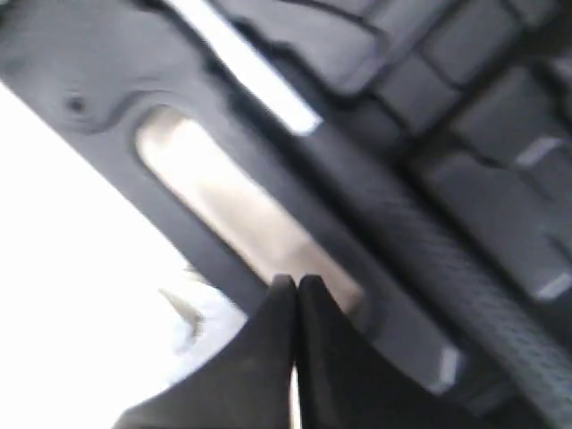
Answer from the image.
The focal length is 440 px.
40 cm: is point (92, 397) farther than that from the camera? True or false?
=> false
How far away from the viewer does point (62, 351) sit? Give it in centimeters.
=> 18.5 cm
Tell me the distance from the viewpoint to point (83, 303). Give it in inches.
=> 7.1 in
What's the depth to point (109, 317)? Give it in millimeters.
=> 180 mm
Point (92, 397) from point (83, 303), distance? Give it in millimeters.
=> 43 mm
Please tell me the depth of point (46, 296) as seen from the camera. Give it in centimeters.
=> 18.0 cm
